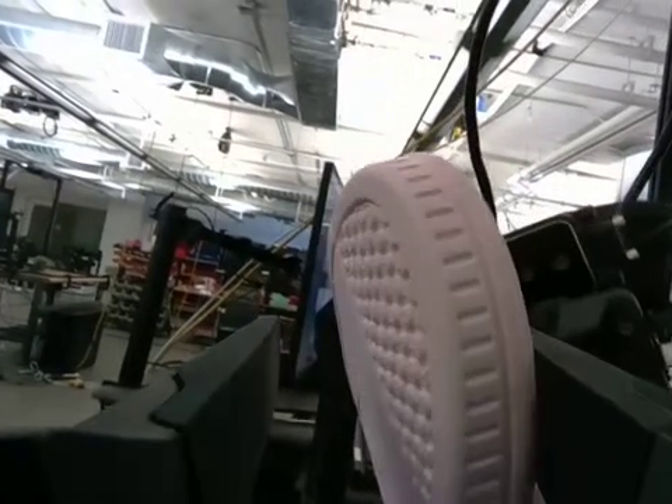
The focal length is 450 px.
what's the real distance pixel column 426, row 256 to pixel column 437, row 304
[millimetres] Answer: Looks like 9 mm.
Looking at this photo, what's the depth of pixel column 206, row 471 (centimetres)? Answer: Around 6.3 cm.
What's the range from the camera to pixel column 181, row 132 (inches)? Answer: Its depth is about 201.1 in.
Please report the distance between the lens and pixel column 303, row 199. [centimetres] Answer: About 544.1 cm.
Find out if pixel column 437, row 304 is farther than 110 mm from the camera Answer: No.
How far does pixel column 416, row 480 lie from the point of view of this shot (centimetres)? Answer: Estimated at 9.9 cm.
